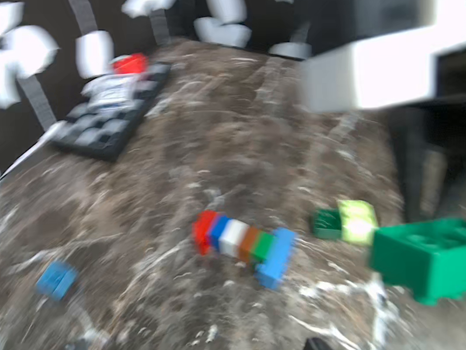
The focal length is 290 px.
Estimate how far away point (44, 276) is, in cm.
37.9
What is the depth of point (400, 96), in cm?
9.4
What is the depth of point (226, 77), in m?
0.650
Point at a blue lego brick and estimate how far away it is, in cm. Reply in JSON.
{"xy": [270, 270], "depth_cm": 33.3}
